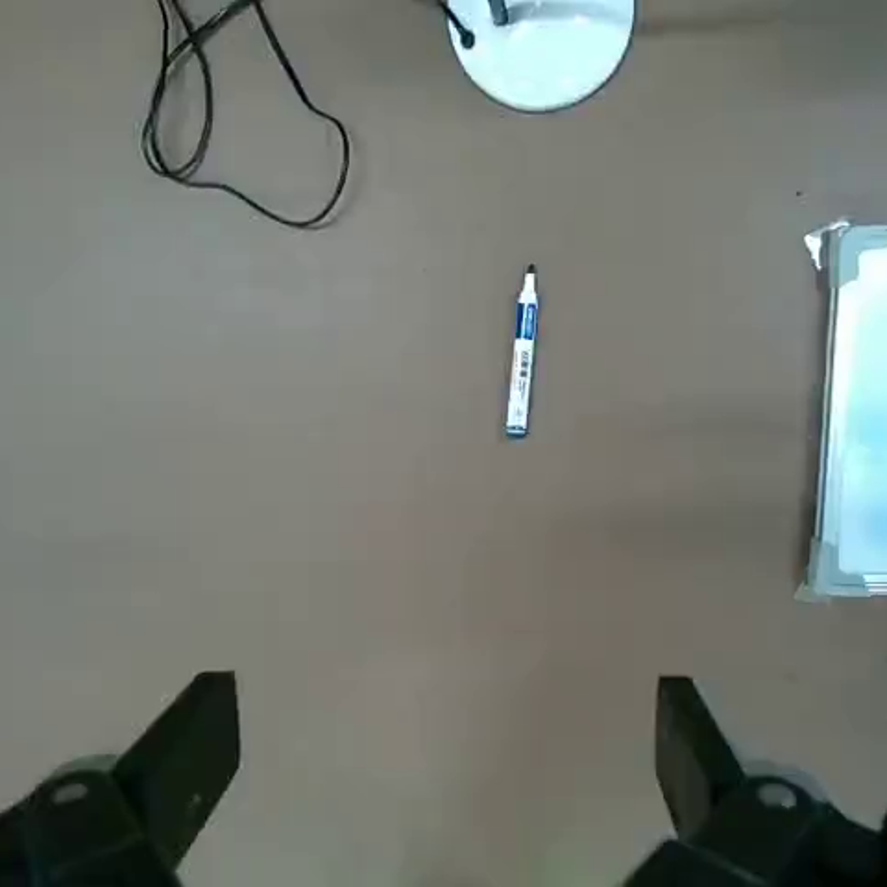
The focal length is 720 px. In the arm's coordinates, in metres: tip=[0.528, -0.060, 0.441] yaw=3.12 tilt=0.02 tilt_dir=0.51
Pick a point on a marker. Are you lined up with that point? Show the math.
Marker: pixel (529, 303)
Going straight down, the gripper lands at: (497, 442)
Gap right in the image ≈ 0.026 m
Gap up in the image ≈ 0.111 m
Image right, in the arm's axes = (cos(yaw), sin(yaw)) = (cos(3.12), sin(3.12)) = (-1.000, 0.022)
Image up, in the arm's axes = (-sin(yaw), cos(yaw)) = (-0.022, -1.000)
Move = gap right × image right + gap up × image up = 0.026 × (-1.000, 0.022) + 0.111 × (-0.022, -1.000) = (-0.028, -0.110) m
Target = tip + move = (0.528, -0.060) + (-0.028, -0.110) = (0.500, -0.170) m
Distance to move = √((-0.028)² + (-0.110)²) = 0.114 m
Lined up (within 0.02 m)? 0.114 ≥ 0.02, so no
